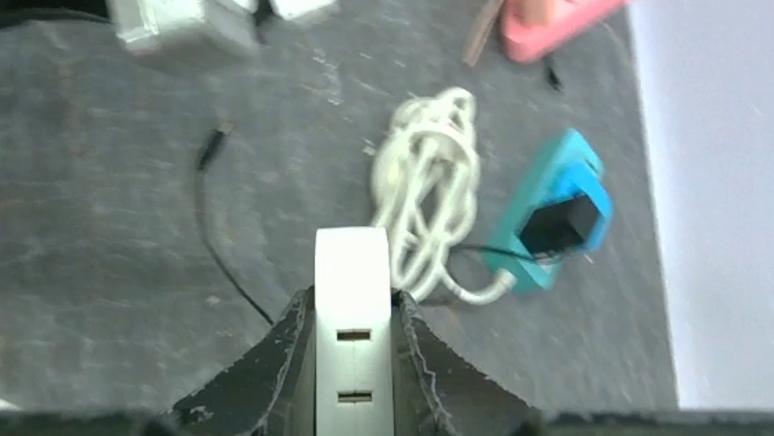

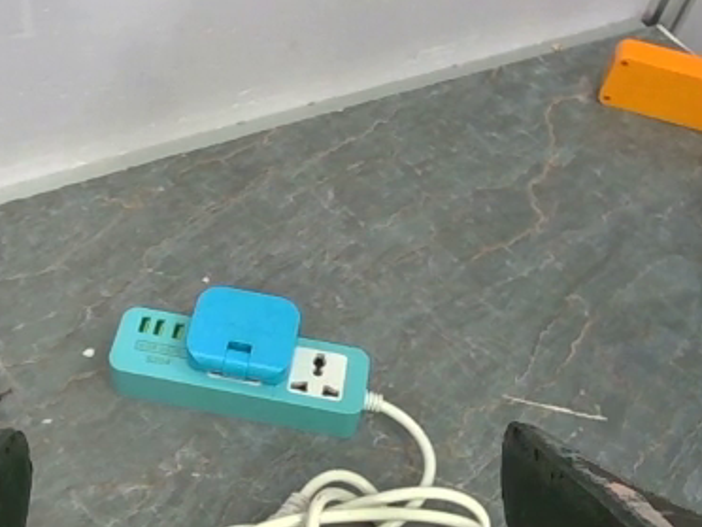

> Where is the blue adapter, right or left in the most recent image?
left
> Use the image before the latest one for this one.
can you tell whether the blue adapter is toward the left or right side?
right
